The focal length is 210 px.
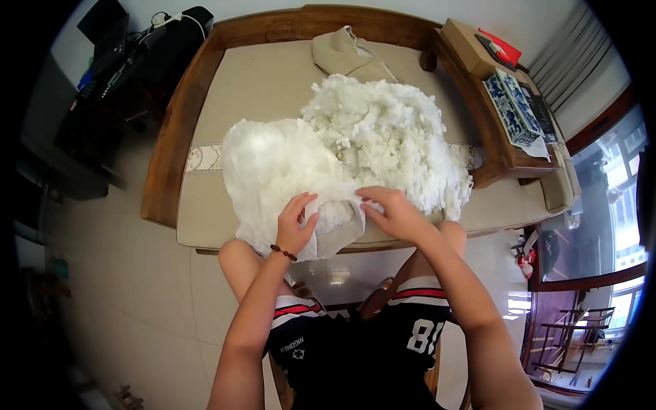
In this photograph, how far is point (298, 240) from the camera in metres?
0.449

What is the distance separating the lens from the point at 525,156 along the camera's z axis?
44.3 cm

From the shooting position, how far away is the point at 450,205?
552 mm

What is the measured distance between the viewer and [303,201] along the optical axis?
0.464m

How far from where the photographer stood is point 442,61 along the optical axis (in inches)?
26.39

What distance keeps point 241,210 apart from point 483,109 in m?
0.790

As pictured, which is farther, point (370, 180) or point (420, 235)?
point (370, 180)

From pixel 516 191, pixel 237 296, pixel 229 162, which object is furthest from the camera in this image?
pixel 516 191

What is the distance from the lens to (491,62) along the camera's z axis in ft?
1.464

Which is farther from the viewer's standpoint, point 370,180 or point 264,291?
point 370,180

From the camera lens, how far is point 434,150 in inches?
19.42

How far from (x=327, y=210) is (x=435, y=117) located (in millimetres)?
373

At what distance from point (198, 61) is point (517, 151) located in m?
1.140

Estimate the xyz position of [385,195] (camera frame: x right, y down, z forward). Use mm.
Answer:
(92, -8, 366)

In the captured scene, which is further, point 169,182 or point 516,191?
point 516,191

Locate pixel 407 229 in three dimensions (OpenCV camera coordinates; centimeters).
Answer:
(13.0, 5.1, 35.2)

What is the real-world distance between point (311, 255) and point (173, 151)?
20.82 inches

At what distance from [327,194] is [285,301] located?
27.1 cm

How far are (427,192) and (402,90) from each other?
0.249 metres

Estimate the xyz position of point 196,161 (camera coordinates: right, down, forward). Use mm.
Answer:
(-455, -129, 584)

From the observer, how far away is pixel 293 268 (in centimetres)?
107.6

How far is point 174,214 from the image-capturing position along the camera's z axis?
50.4cm

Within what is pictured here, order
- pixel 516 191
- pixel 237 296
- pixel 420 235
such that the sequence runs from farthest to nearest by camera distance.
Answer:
pixel 516 191 > pixel 237 296 > pixel 420 235
